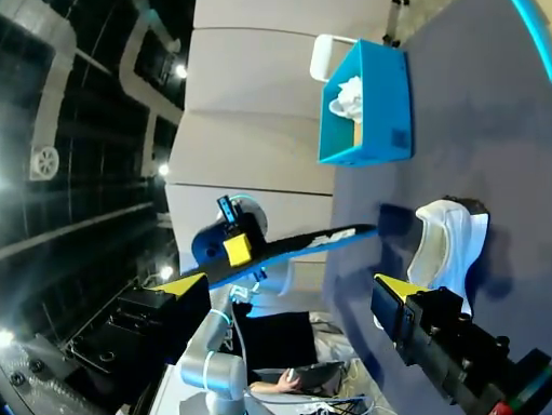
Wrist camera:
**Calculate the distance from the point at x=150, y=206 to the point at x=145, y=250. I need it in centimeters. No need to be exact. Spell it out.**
One hundred twenty-seven centimetres

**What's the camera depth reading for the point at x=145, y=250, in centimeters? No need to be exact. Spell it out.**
Five hundred seventy-two centimetres

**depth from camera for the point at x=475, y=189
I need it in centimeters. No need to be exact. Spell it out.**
Twenty-seven centimetres

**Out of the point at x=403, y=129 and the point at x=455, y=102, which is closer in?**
The point at x=455, y=102

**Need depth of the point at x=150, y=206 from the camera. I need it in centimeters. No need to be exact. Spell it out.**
Five hundred sixty-seven centimetres

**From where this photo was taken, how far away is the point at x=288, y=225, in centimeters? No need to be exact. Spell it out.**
One hundred ninety-two centimetres

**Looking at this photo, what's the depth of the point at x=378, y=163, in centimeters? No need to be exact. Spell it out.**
Sixty-three centimetres

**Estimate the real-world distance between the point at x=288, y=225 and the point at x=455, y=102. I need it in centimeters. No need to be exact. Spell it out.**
One hundred sixty-seven centimetres

